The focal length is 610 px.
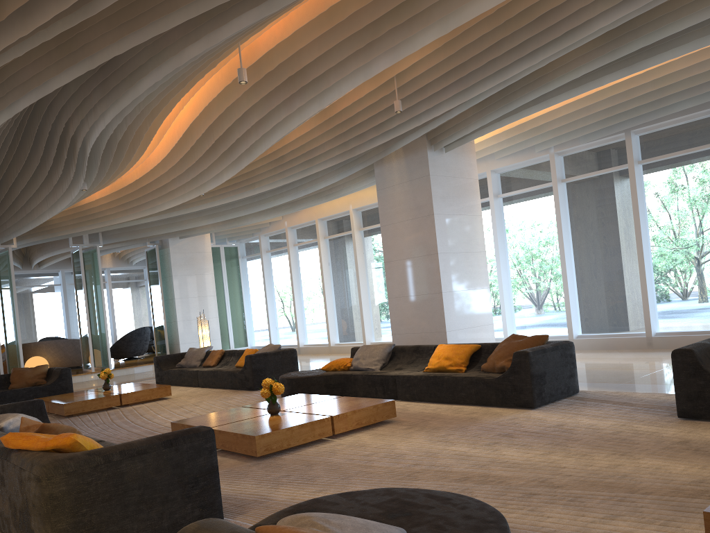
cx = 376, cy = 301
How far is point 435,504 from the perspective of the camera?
8.53 ft

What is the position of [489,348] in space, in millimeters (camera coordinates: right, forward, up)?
(1315, 7166, -536)

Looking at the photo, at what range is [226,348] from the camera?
18.3m

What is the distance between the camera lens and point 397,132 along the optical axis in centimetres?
864

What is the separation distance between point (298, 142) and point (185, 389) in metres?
4.76

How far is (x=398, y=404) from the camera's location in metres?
7.03

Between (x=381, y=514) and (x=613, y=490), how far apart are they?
1620 millimetres

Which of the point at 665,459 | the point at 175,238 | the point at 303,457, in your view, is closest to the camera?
the point at 665,459

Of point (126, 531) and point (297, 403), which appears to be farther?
point (297, 403)

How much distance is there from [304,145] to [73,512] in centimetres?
782

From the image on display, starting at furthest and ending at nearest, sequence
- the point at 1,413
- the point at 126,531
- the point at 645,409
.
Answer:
the point at 1,413 → the point at 645,409 → the point at 126,531

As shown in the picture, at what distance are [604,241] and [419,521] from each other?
9.10 m

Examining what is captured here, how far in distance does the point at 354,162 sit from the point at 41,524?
27.7ft

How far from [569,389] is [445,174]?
15.7 feet

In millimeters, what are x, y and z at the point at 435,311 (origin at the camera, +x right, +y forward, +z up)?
(945, 9884, -148)

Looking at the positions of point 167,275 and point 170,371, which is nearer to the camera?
point 170,371

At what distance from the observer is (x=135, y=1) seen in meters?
4.87

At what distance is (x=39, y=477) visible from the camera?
119 inches

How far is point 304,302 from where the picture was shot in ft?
55.6

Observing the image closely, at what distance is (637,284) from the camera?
10142mm

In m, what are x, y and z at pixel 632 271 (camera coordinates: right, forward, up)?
(4.25, 10.19, 0.51)

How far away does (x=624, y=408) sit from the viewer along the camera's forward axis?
5.59 metres

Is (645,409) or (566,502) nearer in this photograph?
(566,502)
